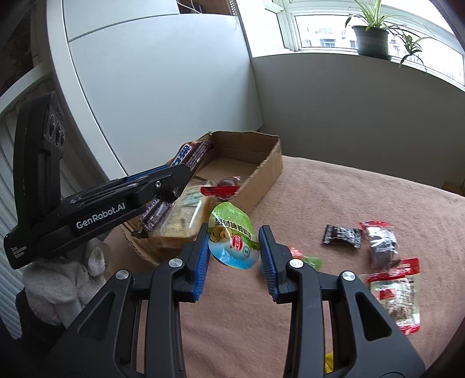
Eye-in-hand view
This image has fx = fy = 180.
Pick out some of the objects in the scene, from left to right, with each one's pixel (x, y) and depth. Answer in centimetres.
1. red clear snack packet: [225, 188], 21.8 cm
2. cardboard box: [256, 157], 32.9 cm
3. red clear snack packet: [296, 253], 17.6 cm
4. black candy packet: [333, 234], 18.6 cm

